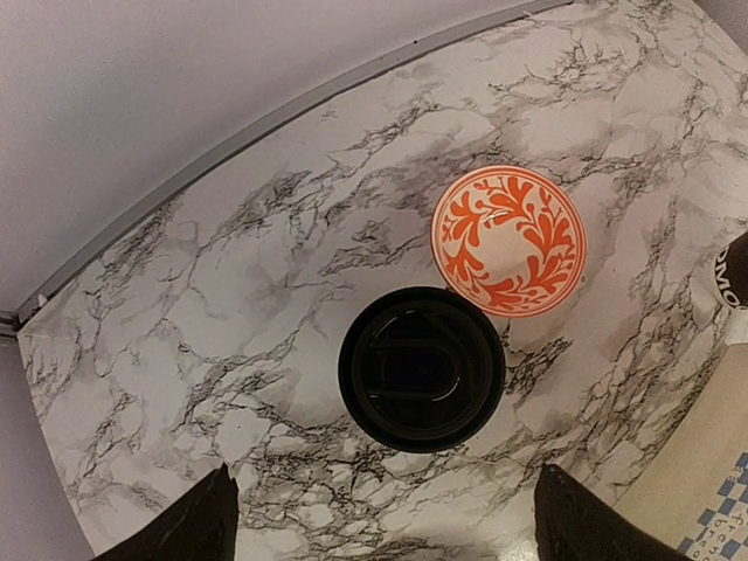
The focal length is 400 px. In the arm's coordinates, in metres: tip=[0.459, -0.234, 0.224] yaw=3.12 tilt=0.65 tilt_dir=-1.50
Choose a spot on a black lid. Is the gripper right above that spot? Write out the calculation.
Black lid: pixel (422, 355)
Spot straight below the gripper: (400, 436)
Error right in the image: about 0.012 m
Error up in the image: about 0.041 m
Image right, in the arm's axes = (cos(yaw), sin(yaw)) = (cos(3.12), sin(3.12)) = (-1.000, 0.022)
Image up, in the arm's axes = (-sin(yaw), cos(yaw)) = (-0.022, -1.000)
Move = error right * image right + error up * image up = 0.012 * (-1.000, 0.022) + 0.041 * (-0.022, -1.000) = (-0.013, -0.041) m
Target = tip + move = (0.459, -0.234) + (-0.013, -0.041) = (0.446, -0.275) m
Length of the move = sqrt((-0.013)^2 + (-0.041)^2) = 0.043 m
Lined up (within 0.02 m)? 0.043 >= 0.02, so no
